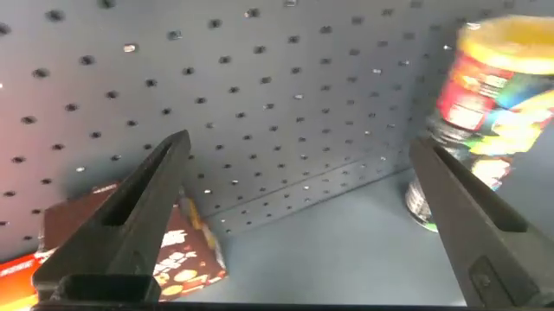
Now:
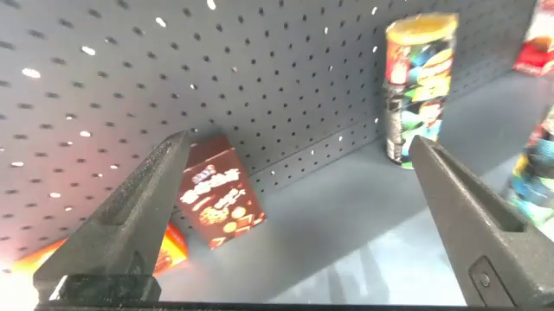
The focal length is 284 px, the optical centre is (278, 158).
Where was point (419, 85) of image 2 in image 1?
[493, 133]
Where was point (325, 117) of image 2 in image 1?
[330, 146]
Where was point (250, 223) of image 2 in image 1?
[204, 282]
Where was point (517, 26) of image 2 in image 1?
out of view
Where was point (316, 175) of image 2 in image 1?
[305, 216]
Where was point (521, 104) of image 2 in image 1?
out of view
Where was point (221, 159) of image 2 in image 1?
hidden
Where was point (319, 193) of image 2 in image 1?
[306, 246]
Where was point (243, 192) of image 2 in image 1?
[192, 254]
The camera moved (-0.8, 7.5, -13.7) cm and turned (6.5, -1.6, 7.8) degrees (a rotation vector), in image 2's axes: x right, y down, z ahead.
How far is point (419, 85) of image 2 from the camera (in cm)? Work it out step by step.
Same point in image 1: (493, 133)
Lens distortion: small
Corrected for the turn = (493, 133) rotated by (-6.5, 1.6, -7.8) degrees = (500, 135)
Shift in x = 500 - 419 = 81 px
Pixels from centre = 500 - 278 = 222 px
Depth = (focal length * move right - pixels from centre * move ahead) / shift = (284 * (-0.8) - 222 * (-13.7)) / 81 = (-227.2 - (-3041.4)) / 81 = 2814.2 / 81 = 34.7 cm
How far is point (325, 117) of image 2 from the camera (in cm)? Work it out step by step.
Same point in image 1: (330, 146)
Lens distortion: small
Corrected for the turn = (330, 146) rotated by (-6.5, 1.6, -7.8) degrees = (338, 171)
Shift in y = 171 - 117 = 54 px
Pixels from centre = 171 - 158 = 13 px
Depth = (focal length * move down - pixels from centre * move ahead) / shift = (284 * 7.5 - 13 * (-13.7)) / 54 = (2130 - (-178.1)) / 54 = 2308.1 / 54 = 42.7 cm
